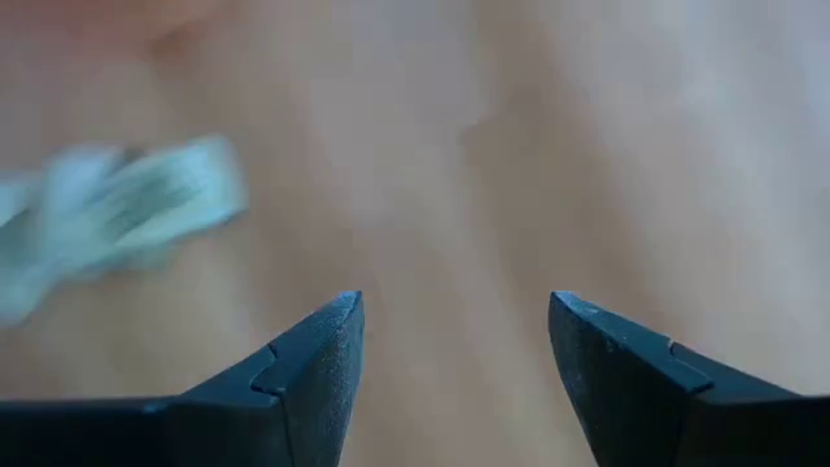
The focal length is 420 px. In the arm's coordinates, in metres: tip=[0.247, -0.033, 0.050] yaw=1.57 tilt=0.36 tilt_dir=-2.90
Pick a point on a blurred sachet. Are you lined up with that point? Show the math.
Blurred sachet: at (121, 213)
Spot straight below the gripper: (460, 278)
Offset right in the image ≈ -0.131 m
Offset up in the image ≈ 0.026 m
Image right, in the arm's axes = (cos(yaw), sin(yaw)) = (cos(1.57), sin(1.57)) = (0.001, 1.000)
Image up, in the arm's axes = (-sin(yaw), cos(yaw)) = (-1.000, 0.001)
Move = offset right × image right + offset up × image up = -0.131 × (0.001, 1.000) + 0.026 × (-1.000, 0.001) = (-0.026, -0.131) m
Goal = tip + move = (0.247, -0.033) + (-0.026, -0.131) = (0.221, -0.164) m
Distance to move = √((-0.026)² + (-0.131)²) = 0.134 m
Lined up (within 0.02 m)? 0.134 ≥ 0.02, so no
